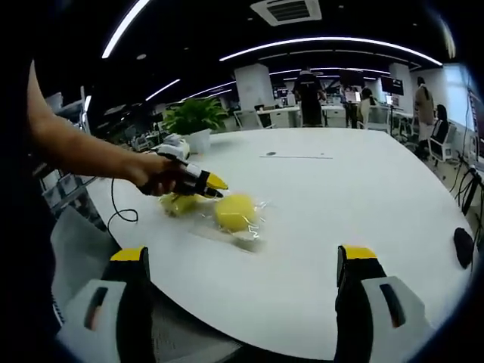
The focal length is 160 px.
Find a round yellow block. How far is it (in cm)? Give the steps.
Location: (234, 211)
Edge pixels: (217, 216), (254, 209)
Size in pixels = √((254 - 217)² + (216 - 209)²) = 38 px
Real size ≈ 7.1 cm
Depth = focal length · real size / size in pixels = 160 · 7.1 / 38 = 29.9 cm
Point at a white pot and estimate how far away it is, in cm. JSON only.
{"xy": [199, 140], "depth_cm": 83.0}
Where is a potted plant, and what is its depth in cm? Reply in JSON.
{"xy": [193, 119], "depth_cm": 77.5}
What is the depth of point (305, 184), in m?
0.393
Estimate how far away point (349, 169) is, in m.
0.416
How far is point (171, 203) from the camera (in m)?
0.363
